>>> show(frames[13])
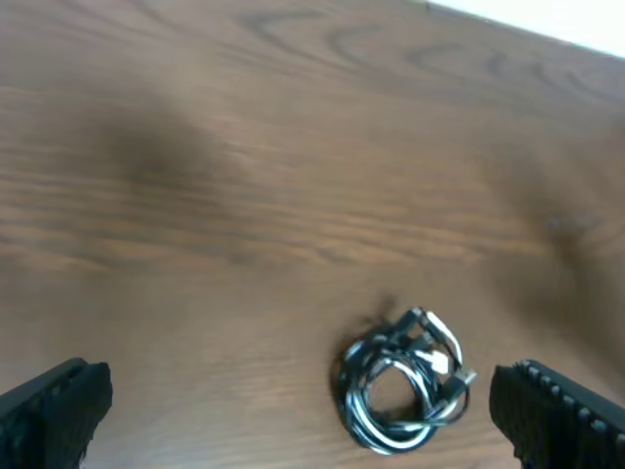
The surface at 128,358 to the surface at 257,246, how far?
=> 4.9 inches.
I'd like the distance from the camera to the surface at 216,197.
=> 13.5 inches.
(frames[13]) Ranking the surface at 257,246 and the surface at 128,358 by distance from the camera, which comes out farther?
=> The surface at 257,246.
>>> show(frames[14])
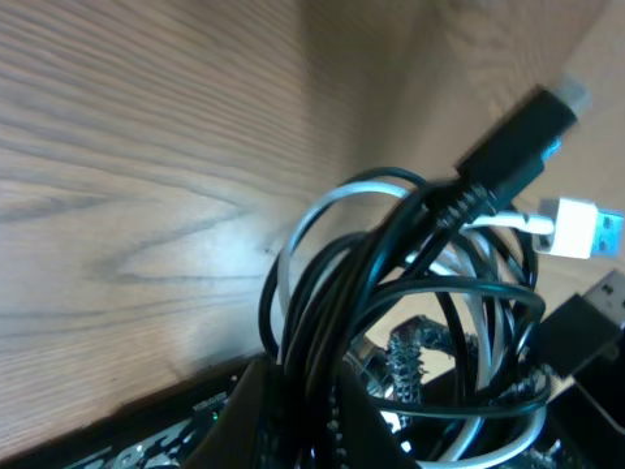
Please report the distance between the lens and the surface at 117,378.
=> 11.9 inches.
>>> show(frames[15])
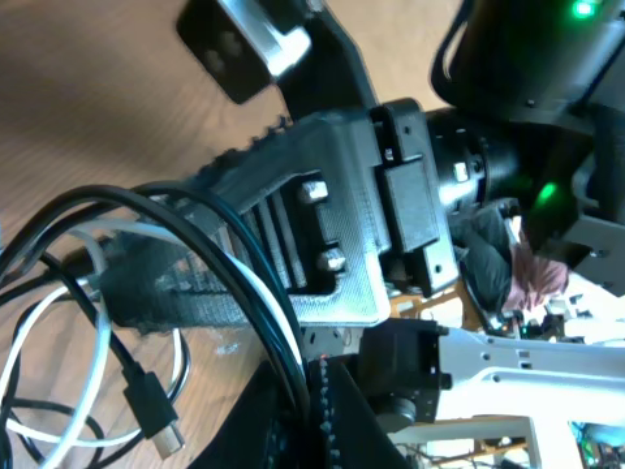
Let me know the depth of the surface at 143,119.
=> 15.7 inches.
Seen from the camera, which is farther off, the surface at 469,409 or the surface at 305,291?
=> The surface at 469,409.
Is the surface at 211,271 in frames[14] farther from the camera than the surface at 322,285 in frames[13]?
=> No.
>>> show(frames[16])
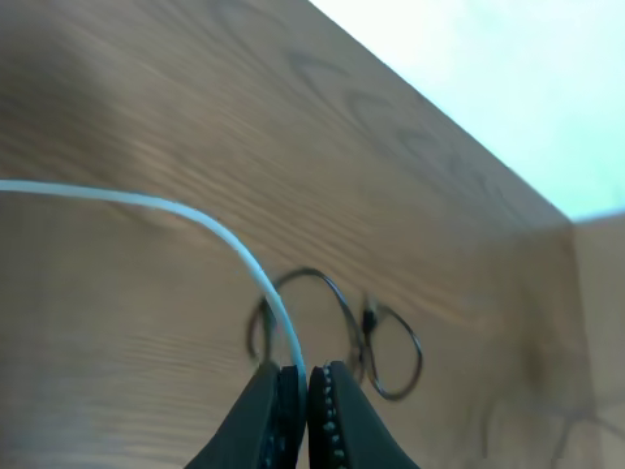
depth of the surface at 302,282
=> 16.8 inches.
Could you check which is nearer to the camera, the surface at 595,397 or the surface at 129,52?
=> The surface at 129,52.
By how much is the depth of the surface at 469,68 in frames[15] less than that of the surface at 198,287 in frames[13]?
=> 5.9 inches.
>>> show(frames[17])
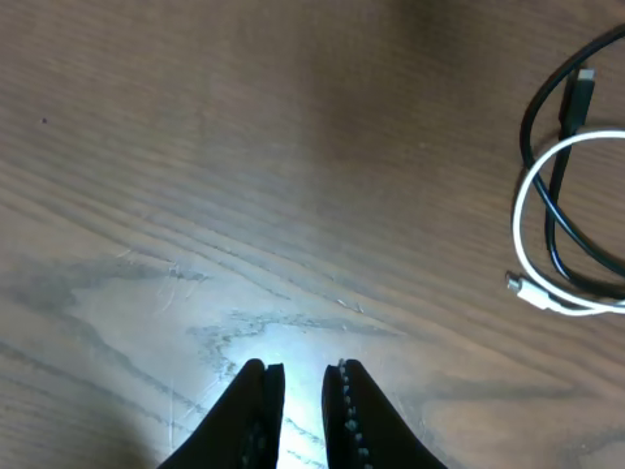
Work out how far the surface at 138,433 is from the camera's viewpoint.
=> 9.0 inches.
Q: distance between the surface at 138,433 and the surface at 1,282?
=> 4.3 inches.
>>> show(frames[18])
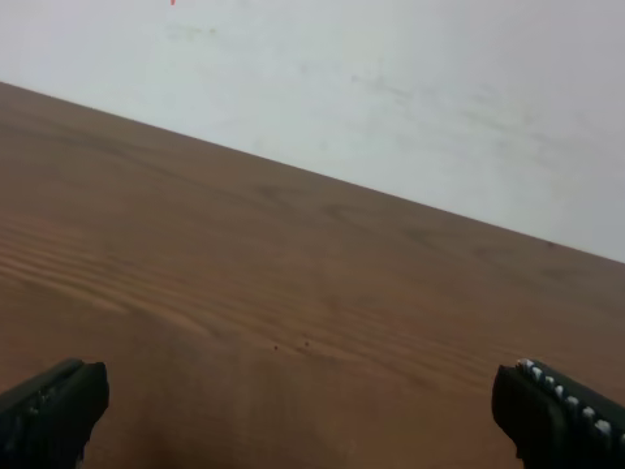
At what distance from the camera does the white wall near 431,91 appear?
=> 21.6 inches.
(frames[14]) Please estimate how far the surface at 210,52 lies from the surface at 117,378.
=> 9.4 inches.
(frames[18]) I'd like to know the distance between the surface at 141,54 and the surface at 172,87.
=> 2.1 inches.
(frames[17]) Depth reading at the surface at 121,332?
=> 8.8 inches.
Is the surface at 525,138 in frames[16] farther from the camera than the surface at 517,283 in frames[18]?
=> Yes.
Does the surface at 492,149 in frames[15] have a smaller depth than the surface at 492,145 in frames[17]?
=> Yes.
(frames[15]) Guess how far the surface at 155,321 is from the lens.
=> 4.4 inches.
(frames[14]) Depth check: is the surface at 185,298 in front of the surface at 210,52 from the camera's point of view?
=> No.
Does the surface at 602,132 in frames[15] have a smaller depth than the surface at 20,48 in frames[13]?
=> Yes.
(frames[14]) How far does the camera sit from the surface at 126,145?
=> 7.4 inches.
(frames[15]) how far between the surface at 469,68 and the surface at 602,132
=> 2.2 inches.
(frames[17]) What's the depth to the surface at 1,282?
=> 8.6 inches.
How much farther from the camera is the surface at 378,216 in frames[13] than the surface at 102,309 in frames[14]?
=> 6.3 inches.
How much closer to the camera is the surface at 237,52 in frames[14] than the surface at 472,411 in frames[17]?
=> 1.2 inches.
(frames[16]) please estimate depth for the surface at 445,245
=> 24.9 inches.
